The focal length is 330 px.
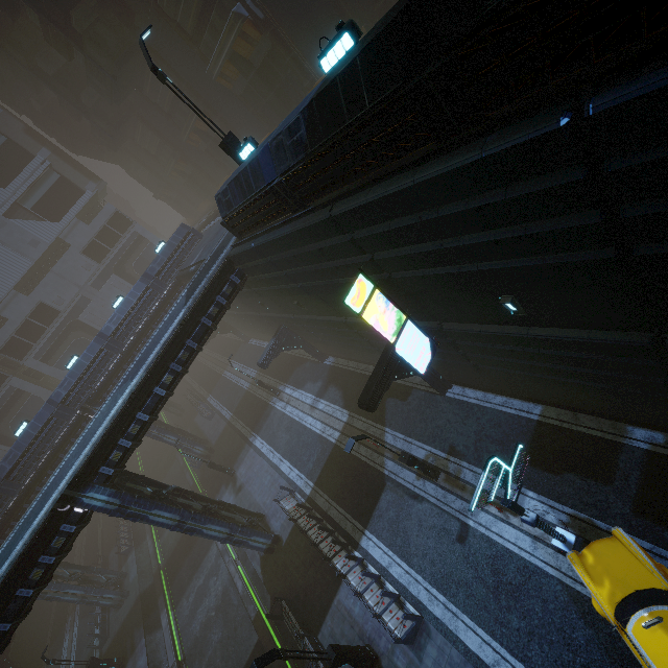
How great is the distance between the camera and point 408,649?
42.0ft

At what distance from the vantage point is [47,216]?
144 feet

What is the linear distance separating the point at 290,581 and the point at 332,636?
3921 millimetres

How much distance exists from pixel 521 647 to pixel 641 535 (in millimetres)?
5182

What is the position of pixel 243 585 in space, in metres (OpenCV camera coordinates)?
(-5.71, 15.87, 21.11)

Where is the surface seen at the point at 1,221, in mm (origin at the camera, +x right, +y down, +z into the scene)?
(-40994, -13836, 41188)

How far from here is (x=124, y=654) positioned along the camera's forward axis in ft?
82.9

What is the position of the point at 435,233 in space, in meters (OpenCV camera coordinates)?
(2.39, -2.37, 7.84)

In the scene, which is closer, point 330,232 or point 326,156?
point 326,156

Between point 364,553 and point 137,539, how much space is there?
102 feet

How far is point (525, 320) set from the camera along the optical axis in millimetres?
9609

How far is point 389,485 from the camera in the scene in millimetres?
17203

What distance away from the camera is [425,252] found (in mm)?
8680

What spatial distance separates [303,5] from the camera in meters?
19.8

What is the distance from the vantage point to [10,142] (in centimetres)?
4156

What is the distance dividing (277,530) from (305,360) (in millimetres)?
13518

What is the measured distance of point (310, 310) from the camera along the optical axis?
63.4ft

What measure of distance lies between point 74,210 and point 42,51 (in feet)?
57.1

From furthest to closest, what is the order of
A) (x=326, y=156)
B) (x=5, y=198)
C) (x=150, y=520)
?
(x=5, y=198), (x=150, y=520), (x=326, y=156)

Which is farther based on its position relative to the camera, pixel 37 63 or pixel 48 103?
pixel 48 103

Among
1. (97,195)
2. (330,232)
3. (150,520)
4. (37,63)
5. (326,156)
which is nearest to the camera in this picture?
(326,156)

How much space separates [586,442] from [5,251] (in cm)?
5981

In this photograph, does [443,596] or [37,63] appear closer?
[443,596]
